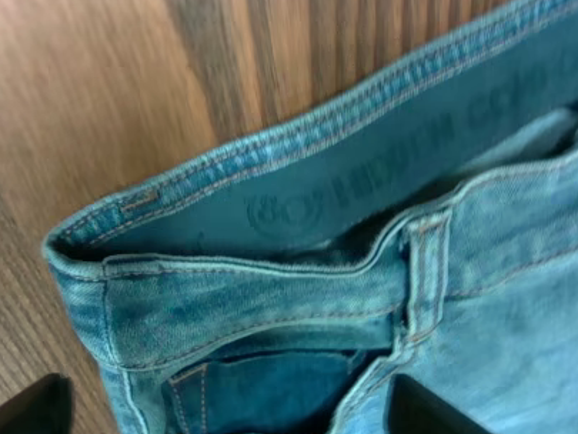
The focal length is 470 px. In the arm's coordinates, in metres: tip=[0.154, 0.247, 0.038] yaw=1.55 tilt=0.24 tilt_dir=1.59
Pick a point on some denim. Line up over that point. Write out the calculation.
Denim: at (428, 234)
Where the gripper would land: (194, 288)
Offset right in the image ≈ 0.072 m
Offset up in the image ≈ 0.011 m
Image right, in the arm's axes = (cos(yaw), sin(yaw)) = (cos(1.55), sin(1.55)) = (0.021, 1.000)
Image up, in the arm's axes = (-sin(yaw), cos(yaw)) = (-1.000, 0.021)
Move = offset right · image right + offset up · image up = 0.072 · (0.021, 1.000) + 0.011 · (-1.000, 0.021) = (-0.009, 0.072) m
Goal = tip + move = (0.154, 0.247) + (-0.009, 0.072) = (0.145, 0.319) m
Distance to move = √((-0.009)² + 0.072²) = 0.073 m
Lined up already (within 0.02 m)? 0.073 ≥ 0.02, so no
